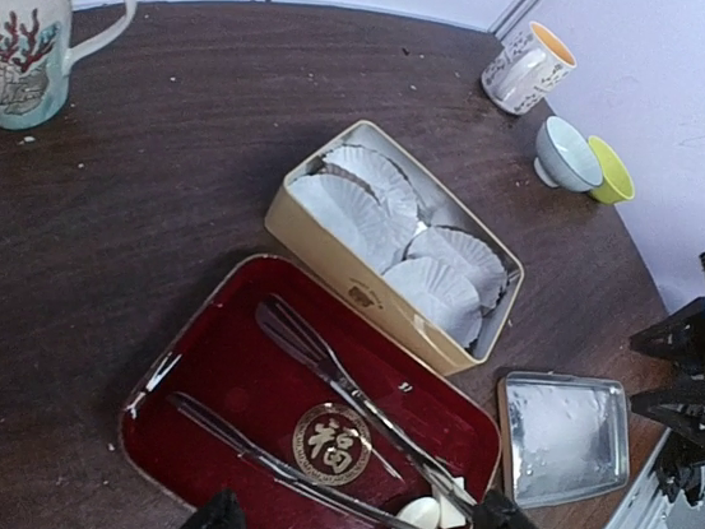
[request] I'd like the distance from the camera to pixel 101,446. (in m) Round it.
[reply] 0.20 m
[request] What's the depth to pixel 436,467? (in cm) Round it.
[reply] 25 cm
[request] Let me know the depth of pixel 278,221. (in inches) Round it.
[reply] 12 in
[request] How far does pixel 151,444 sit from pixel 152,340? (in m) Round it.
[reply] 0.06 m
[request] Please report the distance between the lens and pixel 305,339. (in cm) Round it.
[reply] 29 cm
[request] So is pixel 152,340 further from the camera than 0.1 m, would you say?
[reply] yes
